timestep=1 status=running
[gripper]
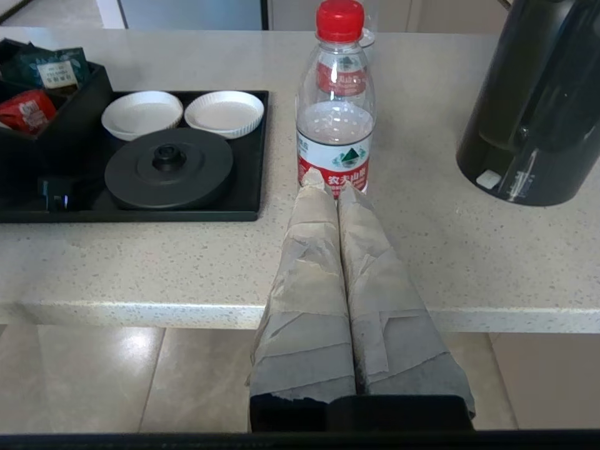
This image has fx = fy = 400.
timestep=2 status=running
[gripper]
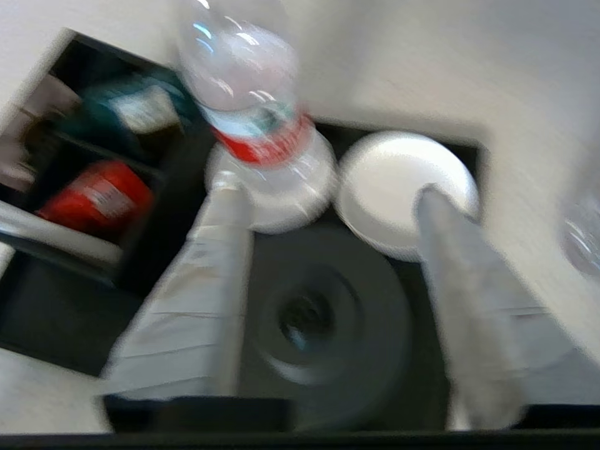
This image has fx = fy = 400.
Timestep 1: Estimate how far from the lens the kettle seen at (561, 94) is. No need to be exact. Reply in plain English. The kettle seen at (561, 94) is at a depth of 325 millimeters.
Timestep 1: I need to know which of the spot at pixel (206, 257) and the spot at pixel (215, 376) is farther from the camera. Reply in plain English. Ranking the spot at pixel (206, 257) and the spot at pixel (215, 376) by depth, the farther comes out as the spot at pixel (215, 376).
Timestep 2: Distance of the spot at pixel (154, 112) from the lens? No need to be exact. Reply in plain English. The spot at pixel (154, 112) appears at a camera distance of 306 millimeters.
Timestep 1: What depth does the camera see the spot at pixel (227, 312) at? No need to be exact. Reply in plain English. The distance from the camera to the spot at pixel (227, 312) is 349 millimeters.
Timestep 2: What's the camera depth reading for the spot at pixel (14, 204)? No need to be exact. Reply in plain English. From the lens, the spot at pixel (14, 204) is about 270 millimeters away.
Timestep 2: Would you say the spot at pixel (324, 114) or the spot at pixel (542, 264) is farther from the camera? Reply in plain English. Measured from the camera, the farther of the spot at pixel (324, 114) and the spot at pixel (542, 264) is the spot at pixel (324, 114).
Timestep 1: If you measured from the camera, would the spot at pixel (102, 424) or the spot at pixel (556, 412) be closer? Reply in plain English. Comparing the spot at pixel (102, 424) with the spot at pixel (556, 412), the nearer to the camera is the spot at pixel (556, 412).
